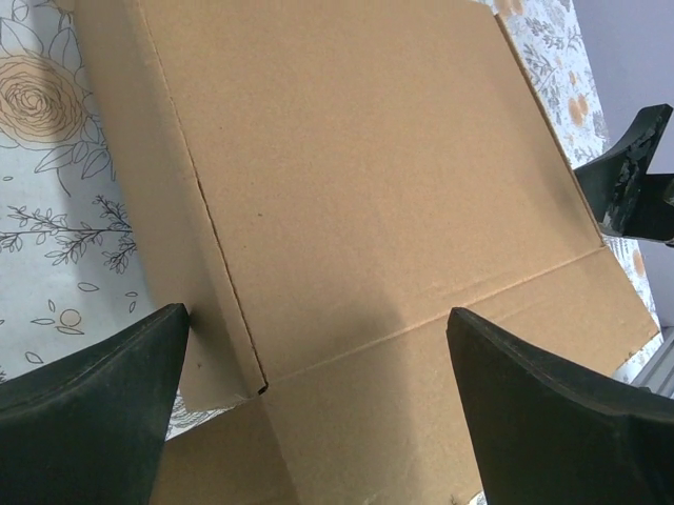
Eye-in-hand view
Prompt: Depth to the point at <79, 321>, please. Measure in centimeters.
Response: Roughly 18.1 centimeters.

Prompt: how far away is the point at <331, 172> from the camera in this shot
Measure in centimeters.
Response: Roughly 16.5 centimeters.

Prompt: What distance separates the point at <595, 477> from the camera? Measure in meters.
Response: Roughly 0.070 meters.

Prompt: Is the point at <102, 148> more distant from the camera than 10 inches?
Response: No.

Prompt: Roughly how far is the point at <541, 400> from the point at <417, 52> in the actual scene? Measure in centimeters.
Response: Roughly 18.8 centimeters.

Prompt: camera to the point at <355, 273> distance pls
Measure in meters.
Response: Roughly 0.156 meters.

